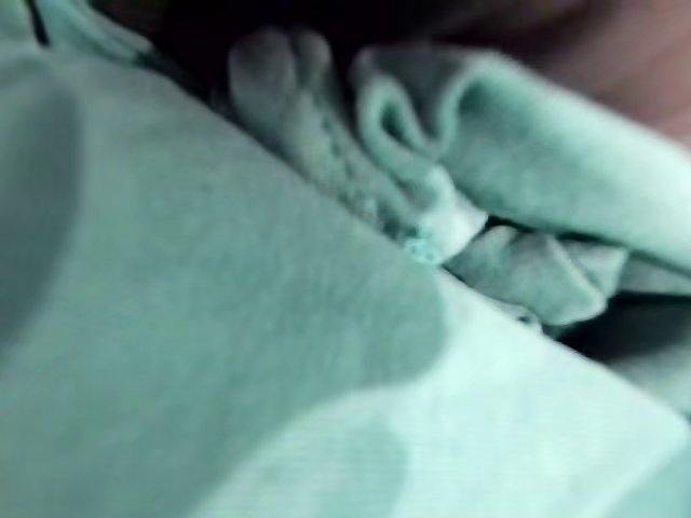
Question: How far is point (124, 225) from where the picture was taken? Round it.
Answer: 5cm

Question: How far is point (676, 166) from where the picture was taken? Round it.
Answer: 6cm

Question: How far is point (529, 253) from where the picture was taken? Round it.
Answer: 7cm

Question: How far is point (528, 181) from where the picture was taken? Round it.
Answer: 6cm

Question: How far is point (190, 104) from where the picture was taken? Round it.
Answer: 6cm

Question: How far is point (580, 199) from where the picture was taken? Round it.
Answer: 6cm

